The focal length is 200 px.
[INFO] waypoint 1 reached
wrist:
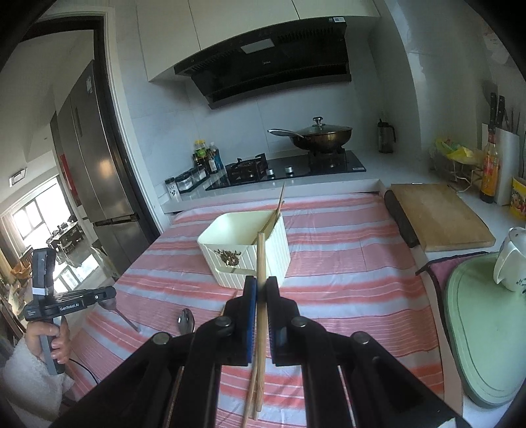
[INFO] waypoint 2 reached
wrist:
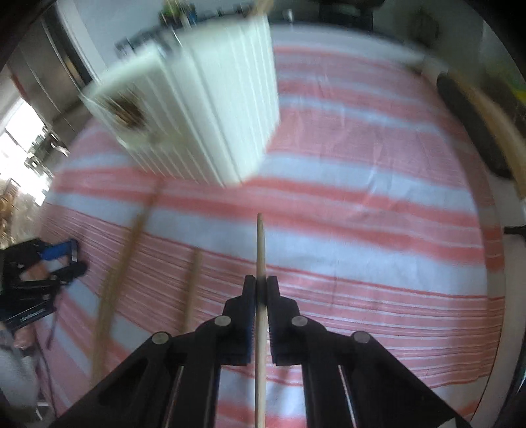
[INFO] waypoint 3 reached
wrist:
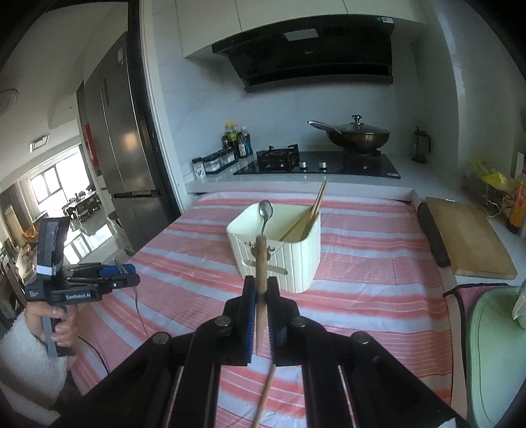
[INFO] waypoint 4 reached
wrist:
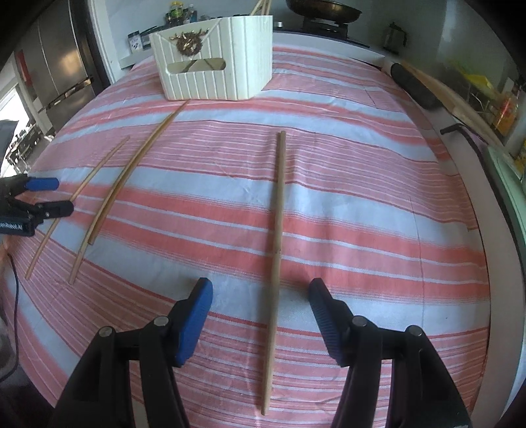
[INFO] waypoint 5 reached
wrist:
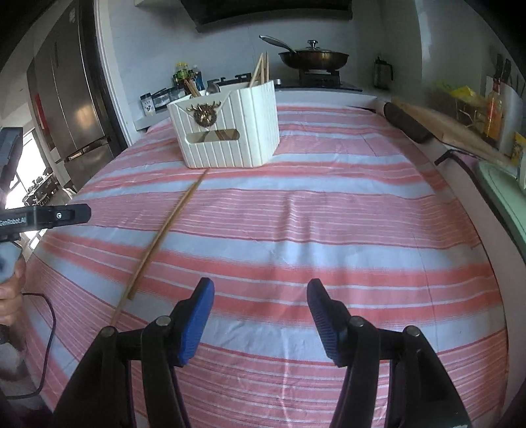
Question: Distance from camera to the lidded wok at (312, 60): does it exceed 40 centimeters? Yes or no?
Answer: yes

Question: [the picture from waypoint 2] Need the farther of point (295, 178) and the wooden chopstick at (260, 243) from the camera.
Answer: point (295, 178)

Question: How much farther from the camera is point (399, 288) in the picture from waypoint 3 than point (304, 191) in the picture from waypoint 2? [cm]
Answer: 15.0

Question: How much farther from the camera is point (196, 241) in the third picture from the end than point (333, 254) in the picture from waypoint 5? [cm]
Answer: 42.3

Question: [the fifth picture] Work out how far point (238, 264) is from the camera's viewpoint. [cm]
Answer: 18.2

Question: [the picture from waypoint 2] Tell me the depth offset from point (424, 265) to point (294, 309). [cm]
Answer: -4.1

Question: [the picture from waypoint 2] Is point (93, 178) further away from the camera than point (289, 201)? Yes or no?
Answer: yes

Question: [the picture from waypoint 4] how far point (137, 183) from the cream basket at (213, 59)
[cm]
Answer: 18.6

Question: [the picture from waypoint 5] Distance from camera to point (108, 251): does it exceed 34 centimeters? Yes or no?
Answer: no

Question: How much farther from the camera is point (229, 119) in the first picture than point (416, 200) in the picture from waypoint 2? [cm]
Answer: 107.3

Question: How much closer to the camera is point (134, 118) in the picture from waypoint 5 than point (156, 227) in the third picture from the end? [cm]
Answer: 50.6

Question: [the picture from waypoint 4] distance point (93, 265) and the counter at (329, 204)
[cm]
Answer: 20.3

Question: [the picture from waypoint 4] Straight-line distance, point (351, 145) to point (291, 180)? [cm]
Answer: 9.0

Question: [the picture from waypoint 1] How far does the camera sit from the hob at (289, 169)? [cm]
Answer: 85.8

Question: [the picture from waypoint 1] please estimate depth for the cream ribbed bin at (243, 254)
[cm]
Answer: 36.0

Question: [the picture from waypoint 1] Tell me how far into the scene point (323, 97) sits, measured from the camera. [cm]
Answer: 99.0

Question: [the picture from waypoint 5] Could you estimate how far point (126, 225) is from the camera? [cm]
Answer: 25.0

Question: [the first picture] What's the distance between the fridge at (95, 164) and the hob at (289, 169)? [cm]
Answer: 118.1

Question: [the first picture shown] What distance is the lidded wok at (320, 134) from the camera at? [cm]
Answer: 77.2

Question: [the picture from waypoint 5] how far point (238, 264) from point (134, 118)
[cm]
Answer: 97.4

